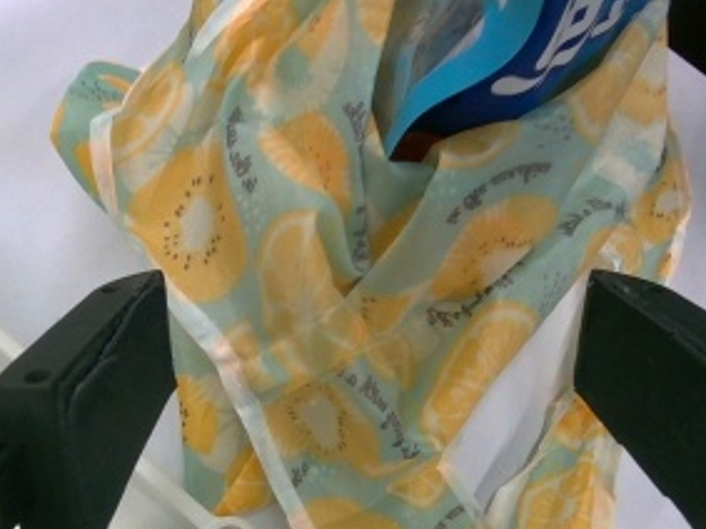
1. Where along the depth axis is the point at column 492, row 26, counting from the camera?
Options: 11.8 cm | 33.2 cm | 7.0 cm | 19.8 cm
11.8 cm
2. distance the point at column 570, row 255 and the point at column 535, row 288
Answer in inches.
0.8 in
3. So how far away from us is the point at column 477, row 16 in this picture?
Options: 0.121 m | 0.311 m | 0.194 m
0.121 m
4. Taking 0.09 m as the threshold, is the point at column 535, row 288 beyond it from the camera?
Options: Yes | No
Yes
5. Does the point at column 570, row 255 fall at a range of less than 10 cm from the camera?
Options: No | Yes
No
